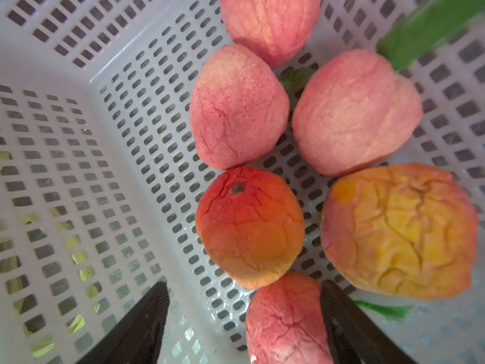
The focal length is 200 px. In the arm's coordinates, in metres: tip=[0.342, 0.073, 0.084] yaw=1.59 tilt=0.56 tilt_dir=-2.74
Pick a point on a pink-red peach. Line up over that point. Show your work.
Pink-red peach: pixel (287, 321)
Going straight down, the gripper lands at: (249, 278)
Error right in the picture: about 0.021 m
Error up in the picture: about -0.020 m
Picture right, in the arm's axes = (cos(yaw), sin(yaw)) = (cos(1.59), sin(1.59)) = (-0.019, 1.000)
Picture up, in the arm's axes = (-sin(yaw), cos(yaw)) = (-1.000, -0.019)
Move = error right * picture right + error up * picture up = 0.021 * (-0.019, 1.000) + (-0.020) * (-1.000, -0.019) = (0.020, 0.021) m
Goal = tip + move = (0.342, 0.073) + (0.020, 0.021) = (0.362, 0.094) m
Length of the move = sqrt(0.020^2 + 0.021^2) = 0.029 m
Lined up already (within 0.02 m)? 0.029 >= 0.02, so no
